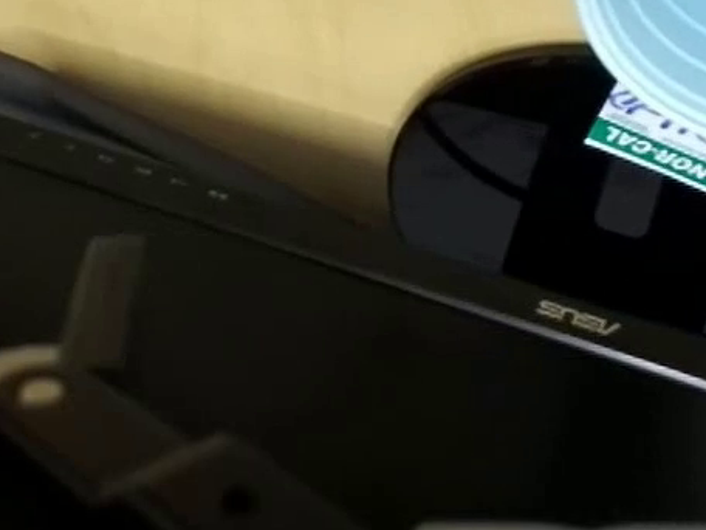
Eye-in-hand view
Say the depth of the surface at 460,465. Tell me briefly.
It's about 39.5 centimeters away.

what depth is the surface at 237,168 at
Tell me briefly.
57.1 centimeters from the camera.

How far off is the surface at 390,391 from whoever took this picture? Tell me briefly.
It's about 41.4 centimeters away.

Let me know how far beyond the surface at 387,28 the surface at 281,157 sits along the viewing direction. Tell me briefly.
I'd say 9.1 centimeters.

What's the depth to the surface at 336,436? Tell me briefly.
Roughly 40.4 centimeters.

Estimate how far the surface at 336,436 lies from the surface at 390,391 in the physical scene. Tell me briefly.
The distance is about 2.6 centimeters.

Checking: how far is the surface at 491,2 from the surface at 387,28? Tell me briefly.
Estimated: 4.9 centimeters.

